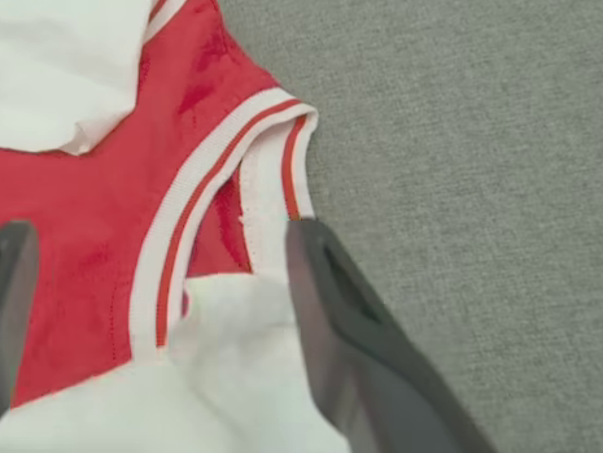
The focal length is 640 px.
Q1. Pixel (521, 260) vs pixel (250, 403): is the first one farther from the camera? Return JSON.
A1. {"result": true}

Q2. Now find how far pixel (521, 260) is from pixel (77, 123). Give it in centimetres. Return JSON.
A2. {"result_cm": 15.3}

Q3. I'd like the distance from the camera to pixel (423, 133). Give it in centimetres. Return JSON.
A3. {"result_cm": 23.3}

Q4. Find which of pixel (56, 157) and pixel (170, 326) lies farther from the camera. Return JSON.
A4. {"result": "pixel (56, 157)"}

Q5. Not the pixel distance, the real one: how far is pixel (538, 66) from pixel (250, 403) (centimetres)? Return JSON.
A5. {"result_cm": 16.0}

